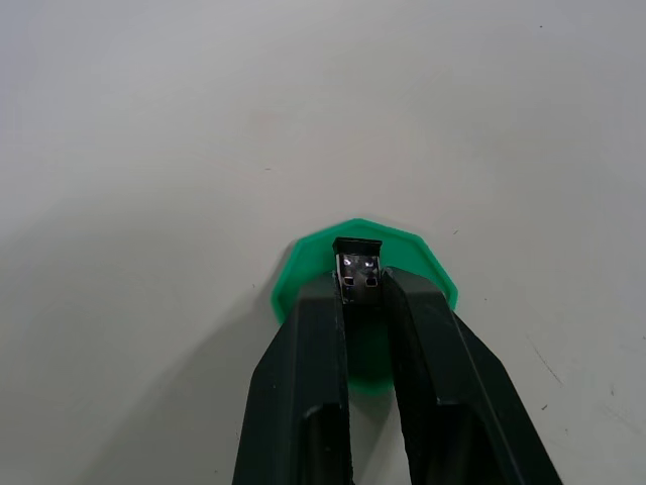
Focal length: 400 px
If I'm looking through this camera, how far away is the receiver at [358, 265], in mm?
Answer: 103 mm.
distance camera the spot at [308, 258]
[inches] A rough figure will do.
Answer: 5 in, roughly.
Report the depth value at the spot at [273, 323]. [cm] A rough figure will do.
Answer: It's roughly 11 cm from the lens.
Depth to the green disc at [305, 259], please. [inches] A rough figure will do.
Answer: 5 in, roughly.
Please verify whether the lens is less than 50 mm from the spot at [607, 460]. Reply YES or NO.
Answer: NO
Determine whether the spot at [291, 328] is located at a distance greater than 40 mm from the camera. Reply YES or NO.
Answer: YES
